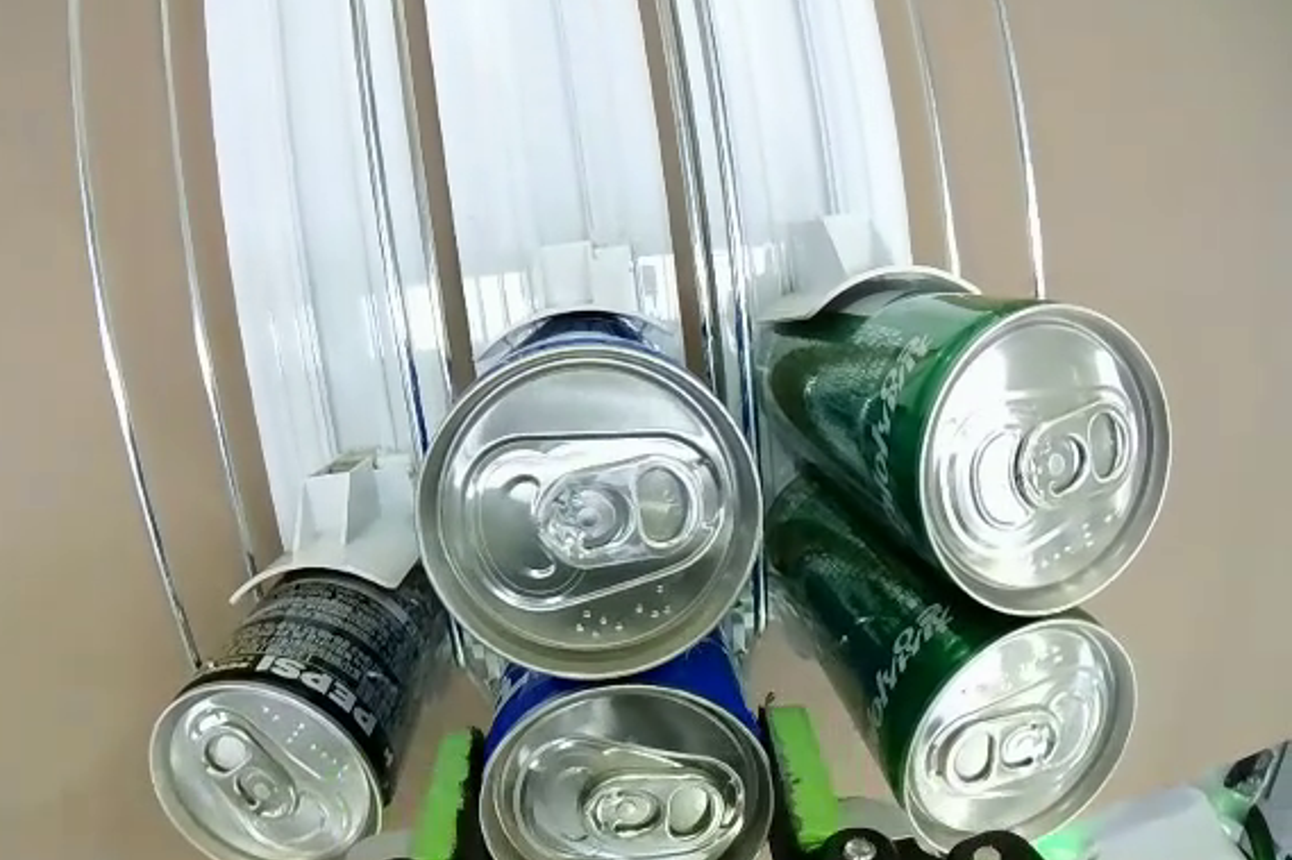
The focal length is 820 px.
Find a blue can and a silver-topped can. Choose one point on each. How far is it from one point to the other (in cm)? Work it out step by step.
Blue can: at (627, 786), depth ≈ 13.1 cm
Silver-topped can: at (589, 479), depth ≈ 11.7 cm
Offset in the image plane ≈ 5.0 cm
Depth offset = 13.1 - 11.7 = 1.4 cm
Total distance = √(offset in the image plane² + depth offset²) = √(5.0² + 1.4²) = 5.2 cm
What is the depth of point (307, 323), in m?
0.243
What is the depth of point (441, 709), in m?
0.288
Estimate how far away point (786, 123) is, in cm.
22.4
